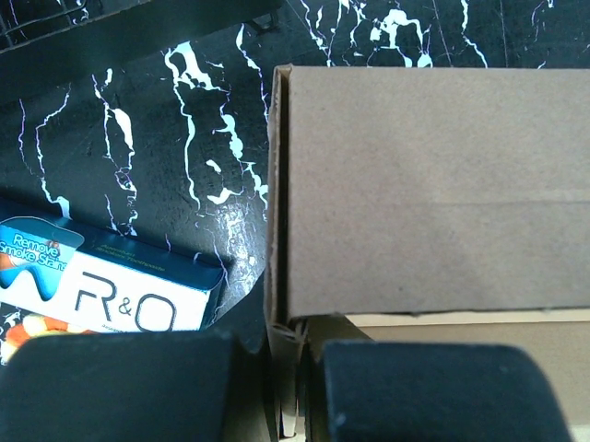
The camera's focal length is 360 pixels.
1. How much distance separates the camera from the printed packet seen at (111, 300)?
~21.2 centimetres
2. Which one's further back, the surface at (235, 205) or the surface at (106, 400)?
the surface at (235, 205)
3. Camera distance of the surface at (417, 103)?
~7.2 centimetres
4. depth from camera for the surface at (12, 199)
~24.5 centimetres
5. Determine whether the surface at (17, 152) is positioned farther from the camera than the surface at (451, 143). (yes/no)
yes
